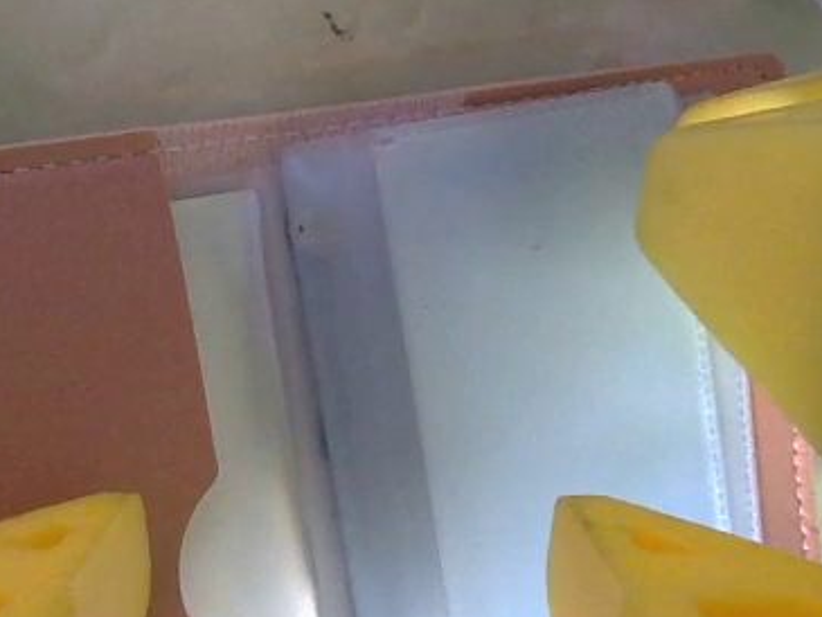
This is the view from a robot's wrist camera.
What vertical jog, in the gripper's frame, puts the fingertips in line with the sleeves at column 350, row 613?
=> down: 3.7 cm
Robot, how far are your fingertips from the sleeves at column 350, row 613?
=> 3.8 cm
